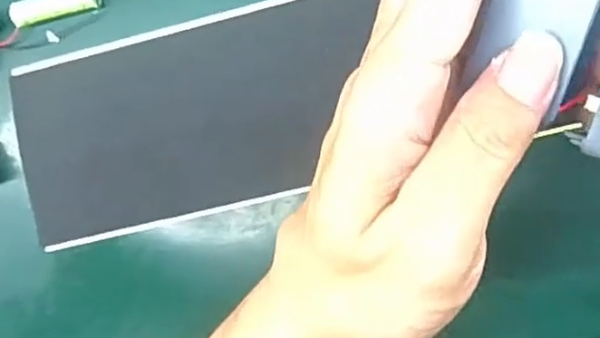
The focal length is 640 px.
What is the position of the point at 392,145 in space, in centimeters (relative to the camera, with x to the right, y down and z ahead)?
(2.6, -0.7, 17.7)

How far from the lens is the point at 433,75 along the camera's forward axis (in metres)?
0.175

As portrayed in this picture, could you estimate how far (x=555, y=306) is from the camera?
34.8cm

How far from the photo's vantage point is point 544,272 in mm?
349

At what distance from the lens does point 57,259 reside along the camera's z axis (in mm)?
406

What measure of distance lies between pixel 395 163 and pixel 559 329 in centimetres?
22.0

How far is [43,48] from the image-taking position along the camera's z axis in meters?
0.388

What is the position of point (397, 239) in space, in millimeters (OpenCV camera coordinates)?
(27, 18, 176)

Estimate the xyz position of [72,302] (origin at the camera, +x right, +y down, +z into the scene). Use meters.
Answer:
(-0.130, 0.075, 0.403)

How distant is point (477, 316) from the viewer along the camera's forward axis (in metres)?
0.355

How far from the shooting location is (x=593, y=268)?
342 mm

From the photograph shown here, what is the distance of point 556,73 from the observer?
0.577ft

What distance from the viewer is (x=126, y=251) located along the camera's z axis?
0.379m
